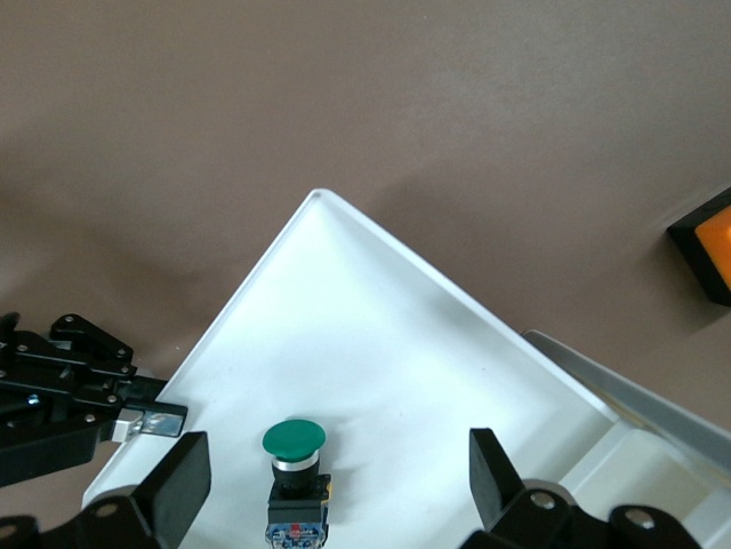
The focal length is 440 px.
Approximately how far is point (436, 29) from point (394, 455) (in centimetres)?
31.8

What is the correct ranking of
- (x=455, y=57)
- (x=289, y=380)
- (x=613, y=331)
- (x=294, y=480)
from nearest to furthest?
(x=294, y=480) < (x=289, y=380) < (x=455, y=57) < (x=613, y=331)

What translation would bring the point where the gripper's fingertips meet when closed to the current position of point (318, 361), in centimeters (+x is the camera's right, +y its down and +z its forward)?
(-2.1, -0.5, 12.2)

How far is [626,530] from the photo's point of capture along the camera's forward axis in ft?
0.302

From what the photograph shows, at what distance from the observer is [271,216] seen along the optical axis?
1.192 feet

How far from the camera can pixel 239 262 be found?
36.8 centimetres

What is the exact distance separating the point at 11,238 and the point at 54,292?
56mm

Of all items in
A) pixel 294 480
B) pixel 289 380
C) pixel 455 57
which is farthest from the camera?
pixel 455 57

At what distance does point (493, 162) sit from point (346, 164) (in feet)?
0.390

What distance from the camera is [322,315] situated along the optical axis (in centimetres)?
28.3

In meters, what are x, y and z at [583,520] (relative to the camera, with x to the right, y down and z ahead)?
(0.050, 0.057, 0.102)

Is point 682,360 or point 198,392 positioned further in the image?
point 682,360

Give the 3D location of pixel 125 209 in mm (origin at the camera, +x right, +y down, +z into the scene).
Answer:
(-202, -55, 364)

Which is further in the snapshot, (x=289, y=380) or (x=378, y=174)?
(x=378, y=174)

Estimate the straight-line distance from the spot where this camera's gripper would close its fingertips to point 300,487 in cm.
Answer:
12.1

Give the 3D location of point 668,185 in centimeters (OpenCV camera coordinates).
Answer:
(24.4, -7.3, 35.5)

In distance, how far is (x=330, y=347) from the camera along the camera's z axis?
0.285 m

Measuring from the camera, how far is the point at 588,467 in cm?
22.1

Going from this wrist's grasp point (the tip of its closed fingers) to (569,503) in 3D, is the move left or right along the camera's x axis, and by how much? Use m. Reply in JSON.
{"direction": "right", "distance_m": 0.059}

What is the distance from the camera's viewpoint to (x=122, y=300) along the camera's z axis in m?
0.374

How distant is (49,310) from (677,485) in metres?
0.450

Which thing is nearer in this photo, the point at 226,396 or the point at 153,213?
the point at 226,396

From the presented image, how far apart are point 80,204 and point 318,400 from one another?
26.2 cm

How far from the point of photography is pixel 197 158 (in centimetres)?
35.8

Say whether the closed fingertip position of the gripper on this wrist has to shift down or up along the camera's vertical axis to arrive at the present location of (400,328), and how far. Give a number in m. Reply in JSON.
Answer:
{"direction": "up", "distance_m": 0.026}

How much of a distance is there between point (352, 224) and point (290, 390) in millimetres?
114

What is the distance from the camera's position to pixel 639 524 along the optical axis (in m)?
0.093
